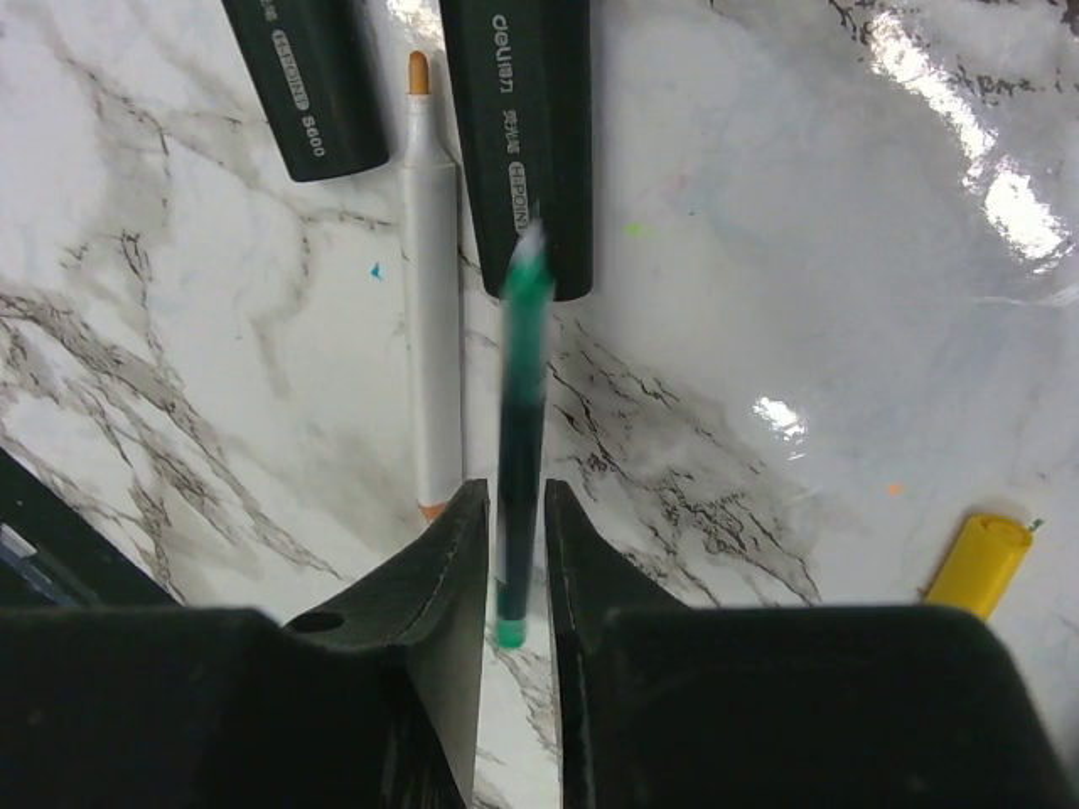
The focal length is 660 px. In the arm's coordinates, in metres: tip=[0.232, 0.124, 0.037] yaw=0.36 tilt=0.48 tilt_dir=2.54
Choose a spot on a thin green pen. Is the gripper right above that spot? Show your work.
Thin green pen: at (526, 295)
Going straight down, the gripper lands at: (529, 474)
Gap right in the image ≈ 0.001 m
Gap up in the image ≈ 0.045 m
Image right, in the arm's axes = (cos(yaw), sin(yaw)) = (cos(0.36), sin(0.36)) = (0.936, 0.352)
Image up, in the arm's axes = (-sin(yaw), cos(yaw)) = (-0.352, 0.936)
Move = gap right × image right + gap up × image up = 0.001 × (0.936, 0.352) + 0.045 × (-0.352, 0.936) = (-0.015, 0.042) m
Goal = tip + move = (0.232, 0.124) + (-0.015, 0.042) = (0.217, 0.166) m
Length of the move = √((-0.015)² + 0.042²) = 0.045 m
Lined up (within 0.02 m)? 0.045 ≥ 0.02, so no
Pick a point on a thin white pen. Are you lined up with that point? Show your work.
Thin white pen: at (429, 172)
Going straight down, the gripper lands at: (529, 474)
Gap right in the image ≈ -0.022 m
Gap up in the image ≈ 0.067 m
Image right, in the arm's axes = (cos(yaw), sin(yaw)) = (cos(0.36), sin(0.36)) = (0.936, 0.352)
Image up, in the arm's axes = (-sin(yaw), cos(yaw)) = (-0.352, 0.936)
Move = gap right × image right + gap up × image up = -0.022 × (0.936, 0.352) + 0.067 × (-0.352, 0.936) = (-0.044, 0.055) m
Goal = tip + move = (0.232, 0.124) + (-0.044, 0.055) = (0.188, 0.179) m
Length of the move = √((-0.044)² + 0.055²) = 0.070 m
Lined up (within 0.02 m)? 0.070 ≥ 0.02, so no
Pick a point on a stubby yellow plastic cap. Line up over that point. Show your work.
Stubby yellow plastic cap: at (990, 546)
Going straight down, the gripper lands at: (529, 474)
Gap right in the image ≈ 0.100 m
Gap up in the image ≈ -0.006 m
Image right, in the arm's axes = (cos(yaw), sin(yaw)) = (cos(0.36), sin(0.36)) = (0.936, 0.352)
Image up, in the arm's axes = (-sin(yaw), cos(yaw)) = (-0.352, 0.936)
Move = gap right × image right + gap up × image up = 0.100 × (0.936, 0.352) + (-0.006) × (-0.352, 0.936) = (0.096, 0.030) m
Goal = tip + move = (0.232, 0.124) + (0.096, 0.030) = (0.328, 0.154) m
Length of the move = √(0.096² + 0.030²) = 0.101 m
Lined up before the move (within 0.02 m)? 0.101 ≥ 0.02, so no
